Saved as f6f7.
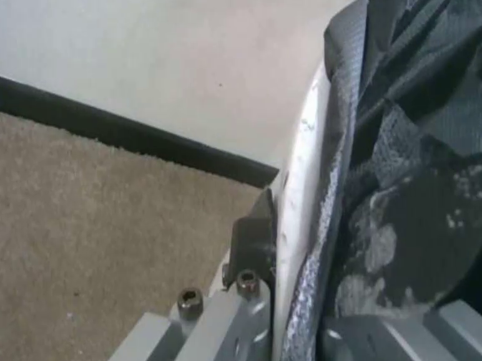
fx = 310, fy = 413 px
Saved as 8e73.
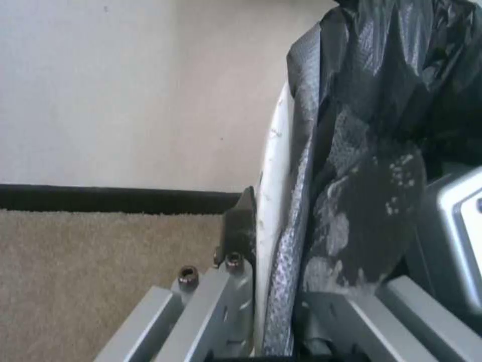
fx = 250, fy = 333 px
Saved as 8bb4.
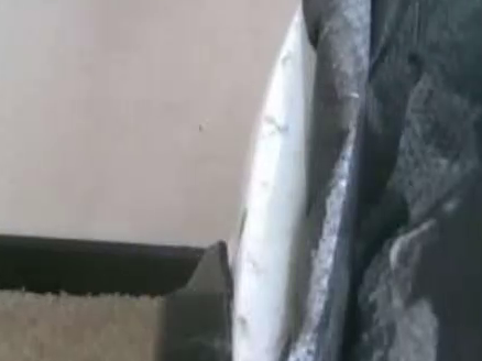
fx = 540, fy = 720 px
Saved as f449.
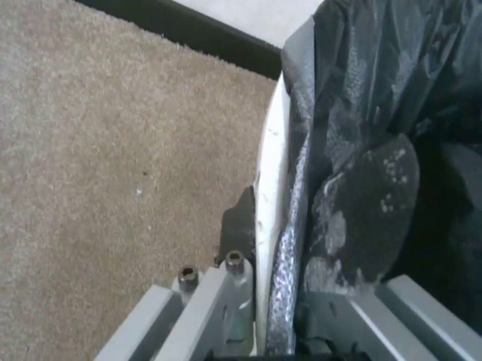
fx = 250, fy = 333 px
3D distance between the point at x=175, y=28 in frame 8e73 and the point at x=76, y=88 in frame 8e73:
18.7 cm
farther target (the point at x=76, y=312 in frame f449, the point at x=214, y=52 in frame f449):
the point at x=214, y=52 in frame f449
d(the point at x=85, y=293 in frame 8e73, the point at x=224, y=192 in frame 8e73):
31.9 cm
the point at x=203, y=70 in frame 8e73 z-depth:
42.9 cm
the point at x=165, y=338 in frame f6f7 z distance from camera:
8.2 cm
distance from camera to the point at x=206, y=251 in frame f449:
34.1 cm
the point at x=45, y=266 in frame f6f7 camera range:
43.3 cm
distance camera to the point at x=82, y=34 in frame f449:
37.3 cm
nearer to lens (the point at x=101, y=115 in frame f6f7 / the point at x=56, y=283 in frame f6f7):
the point at x=56, y=283 in frame f6f7
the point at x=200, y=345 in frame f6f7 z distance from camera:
7.5 cm
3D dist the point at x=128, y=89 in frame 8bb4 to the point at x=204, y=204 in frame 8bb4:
12.5 cm
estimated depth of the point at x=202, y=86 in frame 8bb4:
48.0 cm
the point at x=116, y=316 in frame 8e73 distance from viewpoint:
44.2 cm
